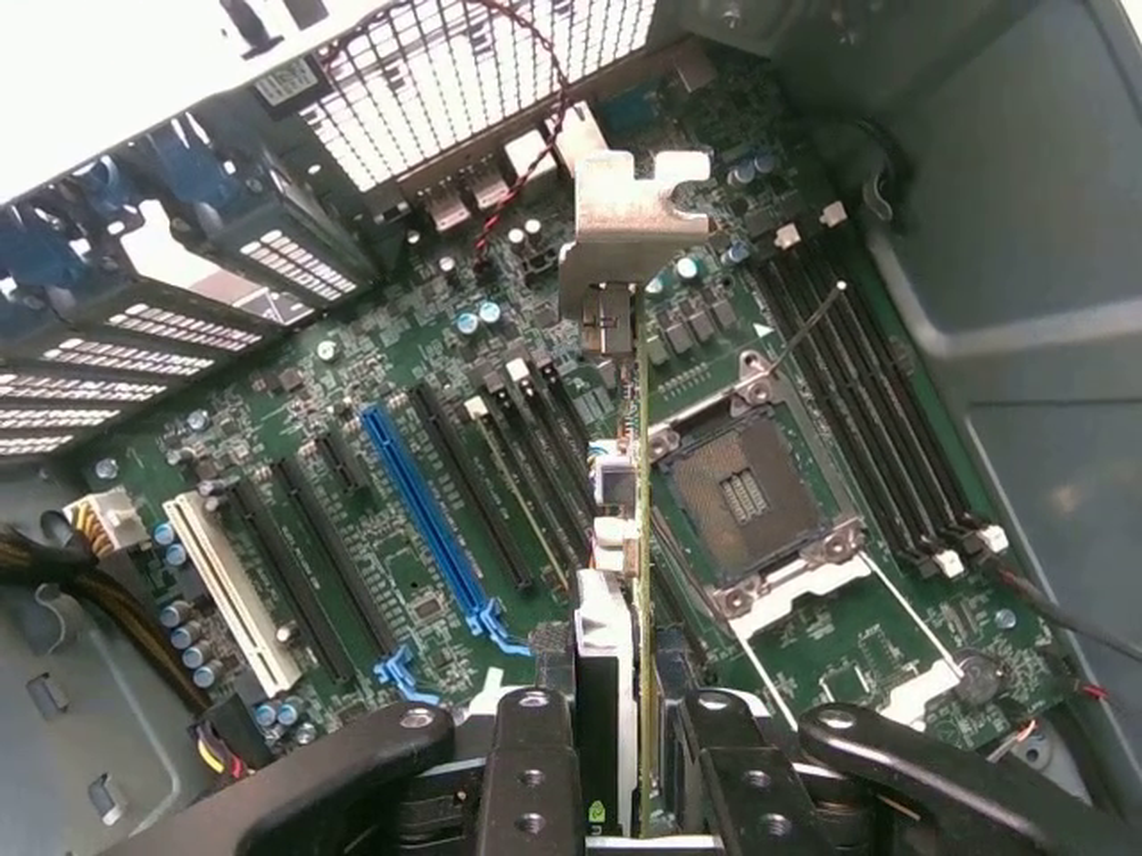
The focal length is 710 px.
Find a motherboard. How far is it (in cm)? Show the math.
Position in the image: (370, 500)
Edges: (241, 696), (916, 359)
Size in pixels = √((916 − 241)² + (696 − 359)²) = 754 px
Physical size ≈ 30.7 cm
Distance from the camera = focal length × physical size ÷ size in pixels = 710 × 30.7 ÷ 754 = 28.9 cm
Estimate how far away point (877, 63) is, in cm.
22.8
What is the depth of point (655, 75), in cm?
26.6
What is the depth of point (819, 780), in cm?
9.7
